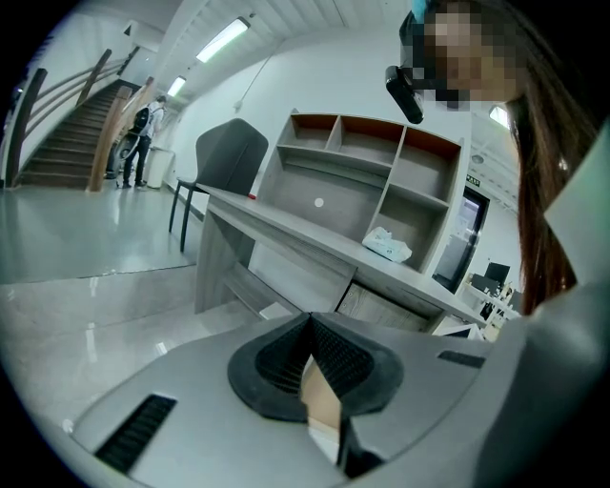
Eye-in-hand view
**dist point (354, 140) to point (246, 259), in cm? Tell me briefly.**
My estimate is 93.4 cm.

**What is the distance between the camera and point (246, 259), in cm? Tell me briefly.**
87.7 cm or so.

**What's the camera depth reading for point (354, 140), in cm? Tell me briefly.**
63.9 cm from the camera.

**Give me the range from the camera to point (420, 317). Measure in cm. Tell me briefly.**
23.6 cm.

